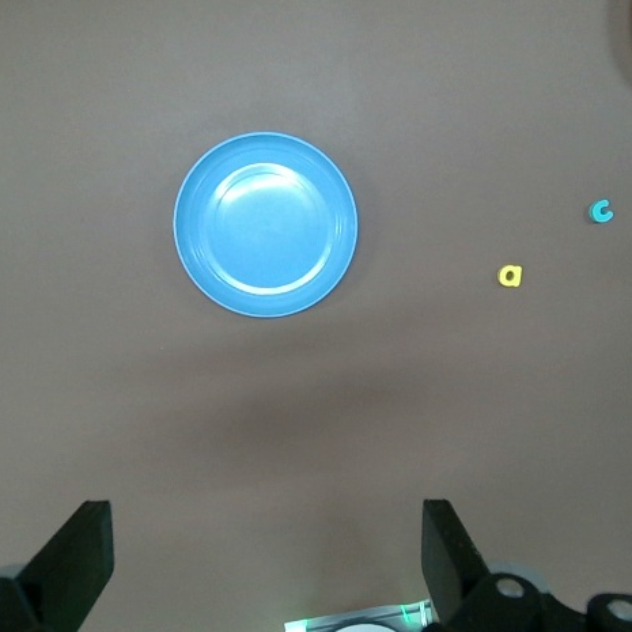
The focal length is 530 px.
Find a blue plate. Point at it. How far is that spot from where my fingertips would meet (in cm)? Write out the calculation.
Where the fingertips would meet: pixel (268, 510), depth ≈ 16.4 cm
Blue plate: pixel (265, 216), depth ≈ 58.4 cm
Forward = object depth − fingertip depth = 58.4 − 16.4 = 42.0 cm
Right of the fingertips ≈ -3.0 cm
Down from the fingertips ≈ -16.7 cm
Total distance = √(forward² + right² + down²) = √(42.0² + (-3.0)² + (-16.7)²) = 45.3 cm
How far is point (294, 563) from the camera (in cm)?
67.2
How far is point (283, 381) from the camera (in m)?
0.625
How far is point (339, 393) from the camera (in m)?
0.631
